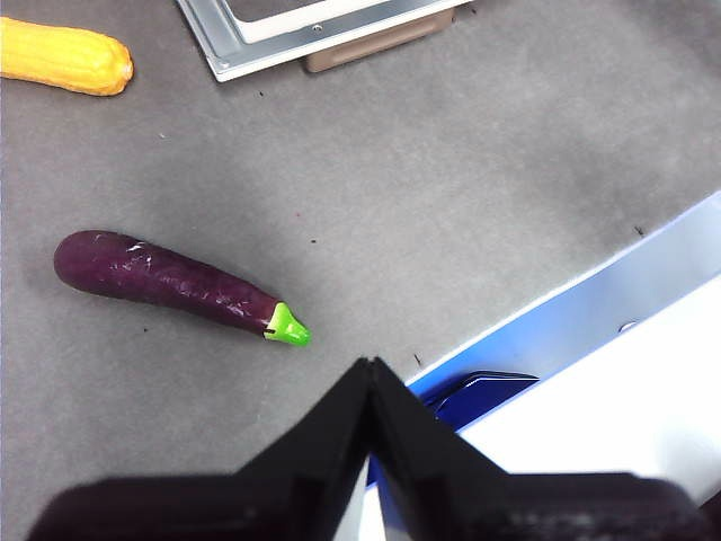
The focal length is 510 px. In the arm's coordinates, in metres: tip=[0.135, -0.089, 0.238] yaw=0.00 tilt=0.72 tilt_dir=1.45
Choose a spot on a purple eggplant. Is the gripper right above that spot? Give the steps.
Purple eggplant: pixel (170, 281)
Where the gripper would land: (333, 438)
Gap right in the picture ≈ -0.104 m
Gap up in the picture ≈ 0.091 m
Picture right, in the arm's axes = (cos(yaw), sin(yaw)) = (cos(0.00), sin(0.00)) = (1.000, 0.000)
Picture up, in the arm's axes = (-sin(yaw), cos(yaw)) = (0.000, 1.000)
Move = gap right × picture right + gap up × picture up = -0.104 × (1.000, 0.000) + 0.091 × (0.000, 1.000) = (-0.104, 0.091) m
Goal = tip + move = (0.135, -0.089) + (-0.104, 0.091) = (0.031, 0.002) m
Distance to move = √((-0.104)² + 0.091²) = 0.138 m
Lined up (within 0.02 m)? 0.138 ≥ 0.02, so no
